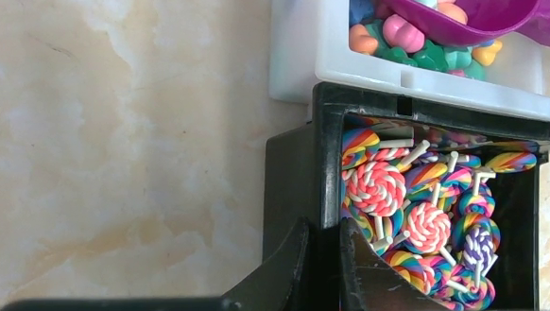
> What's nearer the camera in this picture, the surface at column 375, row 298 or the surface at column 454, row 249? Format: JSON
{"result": "surface at column 375, row 298"}
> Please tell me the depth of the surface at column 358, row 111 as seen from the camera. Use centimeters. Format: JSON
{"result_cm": 13.8}
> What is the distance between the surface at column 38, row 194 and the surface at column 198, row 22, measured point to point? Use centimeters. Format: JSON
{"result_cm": 10.2}
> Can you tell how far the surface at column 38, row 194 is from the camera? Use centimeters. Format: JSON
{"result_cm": 17.4}
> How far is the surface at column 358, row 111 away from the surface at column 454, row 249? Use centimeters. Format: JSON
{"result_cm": 11.6}
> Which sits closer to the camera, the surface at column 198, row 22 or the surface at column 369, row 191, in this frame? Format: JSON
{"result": "surface at column 369, row 191"}
